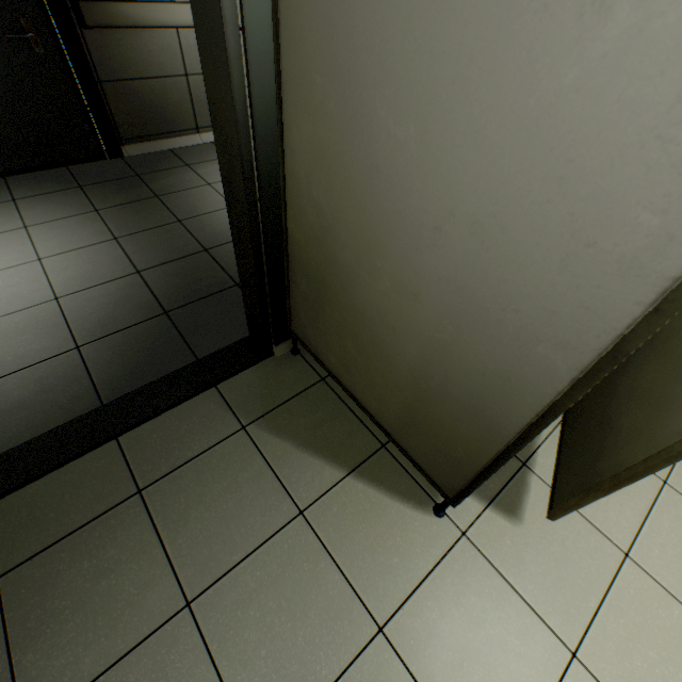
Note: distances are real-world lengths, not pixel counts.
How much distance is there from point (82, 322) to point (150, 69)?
9.28 ft

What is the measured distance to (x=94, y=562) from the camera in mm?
1306

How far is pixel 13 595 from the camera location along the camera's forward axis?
1.22 meters

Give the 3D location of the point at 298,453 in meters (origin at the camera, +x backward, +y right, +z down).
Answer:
(-1.65, -0.20, 0.54)

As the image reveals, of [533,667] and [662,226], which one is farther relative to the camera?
[533,667]

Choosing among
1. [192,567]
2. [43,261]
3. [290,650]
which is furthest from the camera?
[43,261]

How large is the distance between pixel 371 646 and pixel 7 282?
2919 millimetres

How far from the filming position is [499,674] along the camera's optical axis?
3.91ft

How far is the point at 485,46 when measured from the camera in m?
0.60

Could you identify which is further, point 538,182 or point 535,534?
point 535,534

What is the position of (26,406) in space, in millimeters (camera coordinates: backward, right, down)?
(-1694, -1565, 326)

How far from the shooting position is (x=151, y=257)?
8.34 ft

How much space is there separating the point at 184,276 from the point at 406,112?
6.83ft

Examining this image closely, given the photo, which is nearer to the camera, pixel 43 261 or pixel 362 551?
pixel 362 551

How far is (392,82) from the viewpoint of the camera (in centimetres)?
77

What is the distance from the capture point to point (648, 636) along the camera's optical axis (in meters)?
1.29

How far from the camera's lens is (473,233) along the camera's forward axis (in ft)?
2.55

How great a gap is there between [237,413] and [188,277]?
47.1 inches

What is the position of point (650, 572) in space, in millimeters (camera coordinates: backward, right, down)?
(-1436, 1303, 976)

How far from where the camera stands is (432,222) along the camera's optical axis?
2.79ft

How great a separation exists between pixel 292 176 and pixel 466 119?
718 millimetres

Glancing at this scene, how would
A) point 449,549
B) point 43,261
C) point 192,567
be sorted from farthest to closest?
point 43,261 > point 449,549 > point 192,567

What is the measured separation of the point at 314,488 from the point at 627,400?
128 centimetres
